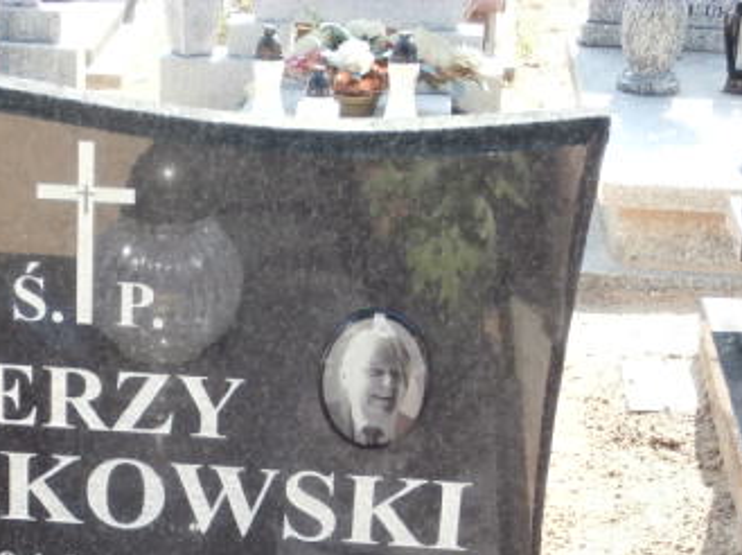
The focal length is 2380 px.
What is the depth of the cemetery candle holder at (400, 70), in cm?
495.0
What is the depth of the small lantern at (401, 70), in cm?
495.0
